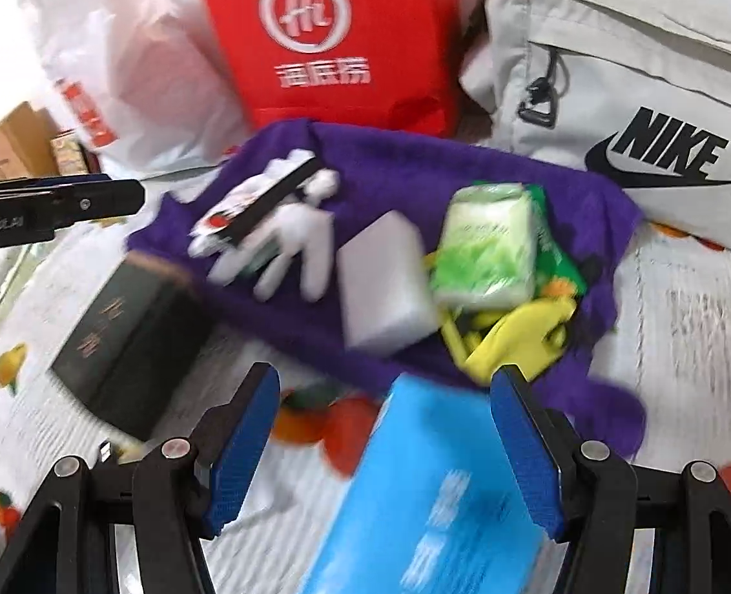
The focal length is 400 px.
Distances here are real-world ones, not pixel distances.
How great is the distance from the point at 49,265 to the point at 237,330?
13.81 inches

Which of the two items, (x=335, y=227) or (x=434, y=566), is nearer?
(x=434, y=566)

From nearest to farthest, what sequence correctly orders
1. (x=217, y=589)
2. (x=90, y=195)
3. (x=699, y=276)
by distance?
(x=90, y=195) < (x=217, y=589) < (x=699, y=276)

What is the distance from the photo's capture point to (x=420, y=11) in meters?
0.25

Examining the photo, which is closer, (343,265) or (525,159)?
(343,265)

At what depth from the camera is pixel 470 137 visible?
15.04 inches

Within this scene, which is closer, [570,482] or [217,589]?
[570,482]

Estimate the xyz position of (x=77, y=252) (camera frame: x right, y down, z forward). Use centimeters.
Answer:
(-36.1, -4.8, 40.0)

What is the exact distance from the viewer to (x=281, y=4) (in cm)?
27.6

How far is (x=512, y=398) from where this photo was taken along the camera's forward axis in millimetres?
100

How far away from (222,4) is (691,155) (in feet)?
1.41

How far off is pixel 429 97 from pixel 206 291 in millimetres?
249

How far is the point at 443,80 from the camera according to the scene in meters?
0.31

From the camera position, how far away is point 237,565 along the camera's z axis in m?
0.19

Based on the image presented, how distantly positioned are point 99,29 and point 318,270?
1.093 ft

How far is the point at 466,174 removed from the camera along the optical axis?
31.7 centimetres

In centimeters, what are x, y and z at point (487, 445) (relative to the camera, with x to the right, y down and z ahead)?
(5.0, 6.3, 15.4)

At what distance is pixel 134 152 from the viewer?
381mm

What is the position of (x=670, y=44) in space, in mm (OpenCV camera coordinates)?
(221, -180, 180)

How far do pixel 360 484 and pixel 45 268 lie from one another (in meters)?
0.50

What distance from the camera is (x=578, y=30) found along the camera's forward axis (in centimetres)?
20.8

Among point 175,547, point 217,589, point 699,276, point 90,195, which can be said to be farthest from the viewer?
point 699,276

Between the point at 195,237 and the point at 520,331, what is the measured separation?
254 mm
